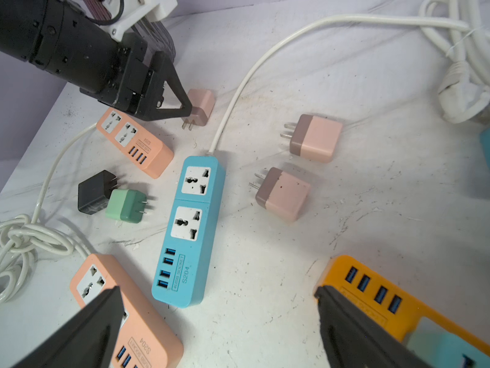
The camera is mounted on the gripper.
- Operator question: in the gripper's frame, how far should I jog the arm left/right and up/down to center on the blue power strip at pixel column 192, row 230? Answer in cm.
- The sideways and vertical offset from the gripper's axis to the blue power strip at pixel column 192, row 230 is 2.9 cm left and 6.3 cm down.
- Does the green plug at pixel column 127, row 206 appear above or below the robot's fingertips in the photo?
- In the photo, the green plug at pixel column 127, row 206 is above the robot's fingertips.
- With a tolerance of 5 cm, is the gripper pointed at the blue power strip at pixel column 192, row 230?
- nope
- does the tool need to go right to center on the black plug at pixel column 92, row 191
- nope
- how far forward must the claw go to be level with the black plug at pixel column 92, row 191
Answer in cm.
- 21.0 cm or so.
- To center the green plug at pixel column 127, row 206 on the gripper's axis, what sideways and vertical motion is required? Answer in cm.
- To center the green plug at pixel column 127, row 206 on the tool axis, the gripper moves 12.3 cm left and 6.7 cm down.
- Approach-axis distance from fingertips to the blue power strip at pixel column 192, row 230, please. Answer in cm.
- 12.3 cm forward.
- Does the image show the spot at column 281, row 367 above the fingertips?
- Nope.
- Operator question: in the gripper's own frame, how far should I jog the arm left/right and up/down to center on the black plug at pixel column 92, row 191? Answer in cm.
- In gripper coordinates, pointing the fingers straight at the black plug at pixel column 92, row 191 calls for a shift of 19.1 cm left and 6.5 cm down.
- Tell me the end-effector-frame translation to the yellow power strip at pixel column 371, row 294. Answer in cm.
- Move the gripper 12.2 cm right, 6.0 cm down and 4.7 cm forward.
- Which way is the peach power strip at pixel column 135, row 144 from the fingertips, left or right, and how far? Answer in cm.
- From here, 12.5 cm left.
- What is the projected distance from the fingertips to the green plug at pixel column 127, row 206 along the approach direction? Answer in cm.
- 17.3 cm more.
